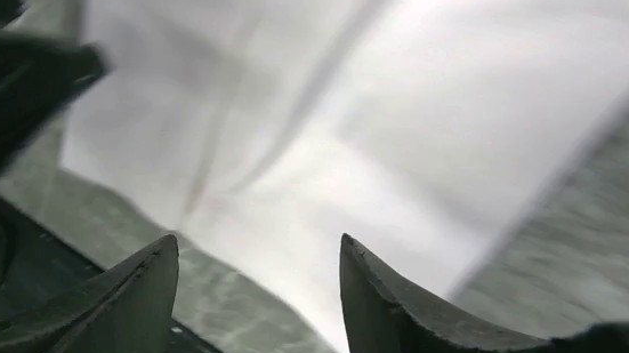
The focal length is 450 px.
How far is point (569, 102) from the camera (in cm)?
18.4
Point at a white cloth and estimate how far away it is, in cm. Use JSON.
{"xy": [384, 82], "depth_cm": 21.1}
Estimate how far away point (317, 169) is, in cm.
23.9
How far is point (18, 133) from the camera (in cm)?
16.8
